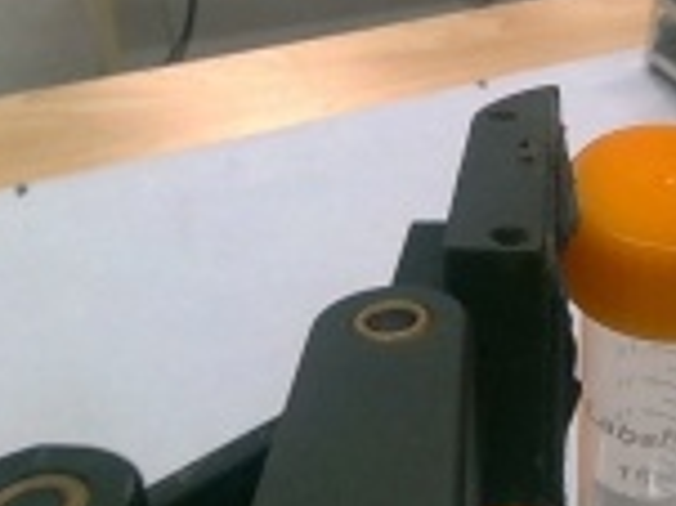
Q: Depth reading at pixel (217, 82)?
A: ~0.499m
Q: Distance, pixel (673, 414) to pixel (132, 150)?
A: ~0.379m
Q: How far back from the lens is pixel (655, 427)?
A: ~0.110m
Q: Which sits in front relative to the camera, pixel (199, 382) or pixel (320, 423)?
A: pixel (320, 423)
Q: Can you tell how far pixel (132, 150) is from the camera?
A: ~0.460m
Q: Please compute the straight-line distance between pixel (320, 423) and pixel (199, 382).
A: ~0.267m
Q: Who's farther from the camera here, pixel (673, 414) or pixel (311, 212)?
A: pixel (311, 212)
